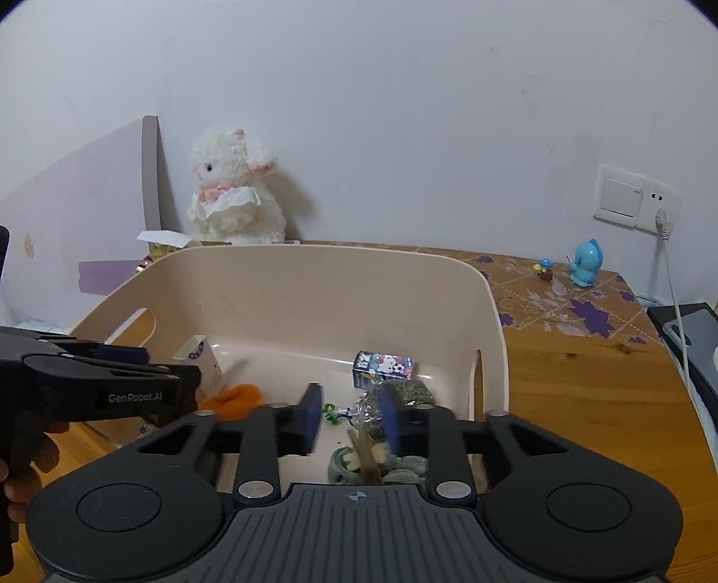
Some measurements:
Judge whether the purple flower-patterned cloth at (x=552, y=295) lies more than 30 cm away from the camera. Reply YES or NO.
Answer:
YES.
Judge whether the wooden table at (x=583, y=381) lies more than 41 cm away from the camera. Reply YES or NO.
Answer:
NO.
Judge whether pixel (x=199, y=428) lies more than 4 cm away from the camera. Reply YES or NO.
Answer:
YES.
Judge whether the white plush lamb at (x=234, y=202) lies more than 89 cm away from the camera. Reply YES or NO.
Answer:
NO.
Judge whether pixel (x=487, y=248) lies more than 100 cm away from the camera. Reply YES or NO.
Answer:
NO.
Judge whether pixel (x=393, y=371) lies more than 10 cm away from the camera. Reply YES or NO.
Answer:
YES.
